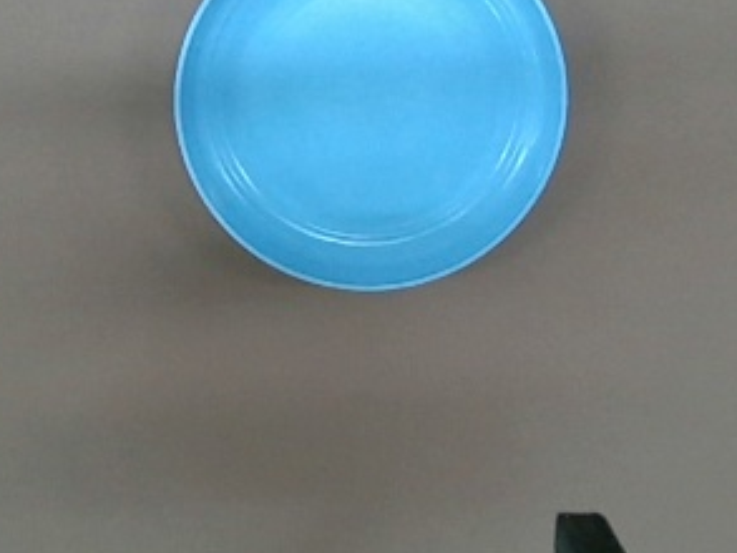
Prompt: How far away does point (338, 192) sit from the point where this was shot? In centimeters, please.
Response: roughly 52.3 cm

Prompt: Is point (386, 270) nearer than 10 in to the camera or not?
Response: no

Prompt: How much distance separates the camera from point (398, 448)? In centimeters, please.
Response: roughly 59.1 cm

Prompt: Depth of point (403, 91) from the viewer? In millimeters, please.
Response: roughly 505 mm

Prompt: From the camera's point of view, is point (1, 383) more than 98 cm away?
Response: no

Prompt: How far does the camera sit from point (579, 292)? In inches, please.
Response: roughly 22.1 in

